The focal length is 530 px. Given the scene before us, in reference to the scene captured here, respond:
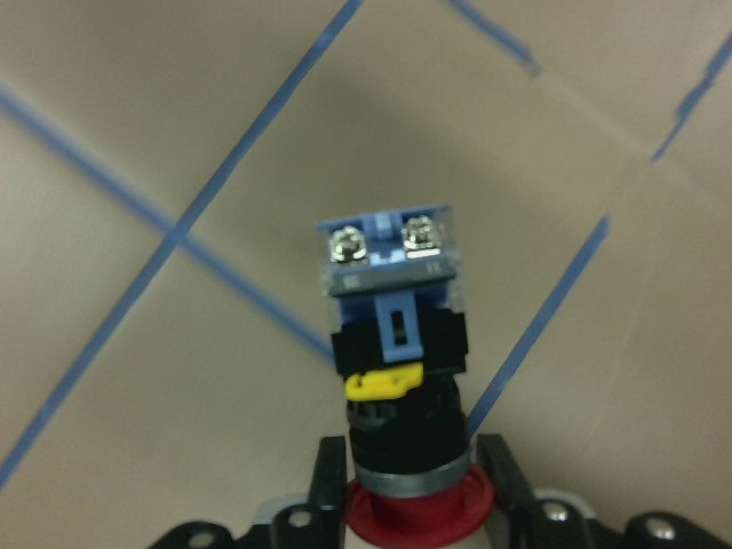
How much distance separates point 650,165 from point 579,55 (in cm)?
9.8

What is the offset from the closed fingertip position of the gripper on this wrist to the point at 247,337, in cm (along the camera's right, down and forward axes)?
(-9.7, -1.4, 21.1)

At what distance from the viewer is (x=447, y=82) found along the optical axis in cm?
39.3

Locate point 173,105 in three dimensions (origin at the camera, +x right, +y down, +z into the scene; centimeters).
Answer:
(-14.2, -12.4, 38.5)

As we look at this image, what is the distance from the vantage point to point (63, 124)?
15.00 inches

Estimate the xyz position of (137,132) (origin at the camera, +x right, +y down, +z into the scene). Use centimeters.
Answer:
(-16.7, -10.4, 38.2)

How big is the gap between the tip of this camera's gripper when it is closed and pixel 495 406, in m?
0.226

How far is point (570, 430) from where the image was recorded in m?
0.371

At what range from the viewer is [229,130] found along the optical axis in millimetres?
385

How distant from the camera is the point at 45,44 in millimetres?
387

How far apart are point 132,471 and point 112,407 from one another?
45 millimetres

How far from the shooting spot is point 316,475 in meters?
0.133

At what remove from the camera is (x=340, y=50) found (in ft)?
1.288

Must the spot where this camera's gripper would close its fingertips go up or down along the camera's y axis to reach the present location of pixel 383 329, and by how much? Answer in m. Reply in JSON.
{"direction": "up", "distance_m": 0.045}

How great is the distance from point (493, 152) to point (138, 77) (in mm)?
265

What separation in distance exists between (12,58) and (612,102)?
1.455 ft

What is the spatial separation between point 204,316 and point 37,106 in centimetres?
19.5

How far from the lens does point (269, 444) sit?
0.365 m

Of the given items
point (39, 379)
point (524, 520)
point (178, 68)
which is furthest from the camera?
point (178, 68)

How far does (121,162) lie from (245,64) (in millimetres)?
114

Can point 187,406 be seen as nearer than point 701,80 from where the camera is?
Yes

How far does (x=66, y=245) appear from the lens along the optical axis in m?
0.373

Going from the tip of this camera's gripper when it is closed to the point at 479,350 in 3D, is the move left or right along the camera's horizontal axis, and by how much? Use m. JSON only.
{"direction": "right", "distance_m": 0.066}

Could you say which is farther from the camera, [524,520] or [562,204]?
[562,204]

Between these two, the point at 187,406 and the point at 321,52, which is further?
the point at 321,52

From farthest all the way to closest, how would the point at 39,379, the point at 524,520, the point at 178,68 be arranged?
the point at 178,68 > the point at 39,379 > the point at 524,520

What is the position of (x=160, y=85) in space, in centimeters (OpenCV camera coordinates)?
(-15.2, -13.9, 38.6)
